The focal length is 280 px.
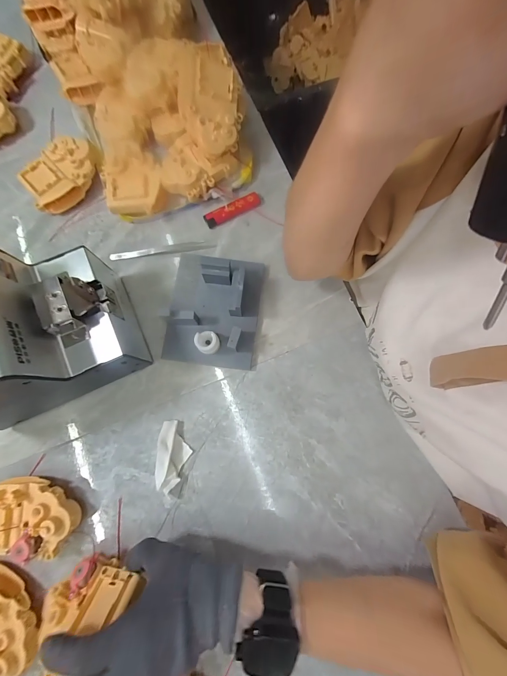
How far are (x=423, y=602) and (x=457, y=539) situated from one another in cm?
6.6

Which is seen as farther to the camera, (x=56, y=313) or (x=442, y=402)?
(x=56, y=313)

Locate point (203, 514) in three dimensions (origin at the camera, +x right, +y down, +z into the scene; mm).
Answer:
(-56, 195, 308)

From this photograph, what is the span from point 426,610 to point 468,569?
0.05 metres

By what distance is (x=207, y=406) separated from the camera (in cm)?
33.3

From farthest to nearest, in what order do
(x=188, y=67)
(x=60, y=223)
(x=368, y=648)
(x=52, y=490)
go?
(x=60, y=223) → (x=188, y=67) → (x=52, y=490) → (x=368, y=648)

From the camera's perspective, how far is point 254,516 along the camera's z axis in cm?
30.7

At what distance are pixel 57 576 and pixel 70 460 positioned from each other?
117 millimetres

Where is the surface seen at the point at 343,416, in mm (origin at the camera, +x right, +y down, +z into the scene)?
(106, 93, 327)

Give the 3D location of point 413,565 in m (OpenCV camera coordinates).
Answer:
(0.172, 0.244, 0.297)

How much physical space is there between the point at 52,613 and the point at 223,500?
170 millimetres

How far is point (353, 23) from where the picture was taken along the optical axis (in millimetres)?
694

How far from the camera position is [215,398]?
1.097ft

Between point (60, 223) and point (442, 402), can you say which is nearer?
point (442, 402)

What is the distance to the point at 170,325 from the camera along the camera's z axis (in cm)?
33.9

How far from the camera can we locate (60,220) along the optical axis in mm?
377

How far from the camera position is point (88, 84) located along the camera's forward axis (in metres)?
0.38

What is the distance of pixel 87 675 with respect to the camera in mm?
191

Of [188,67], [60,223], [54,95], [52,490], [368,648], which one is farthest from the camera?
[54,95]

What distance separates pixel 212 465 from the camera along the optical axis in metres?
0.32

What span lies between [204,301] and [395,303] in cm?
21.3

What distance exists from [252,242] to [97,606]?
1.322ft
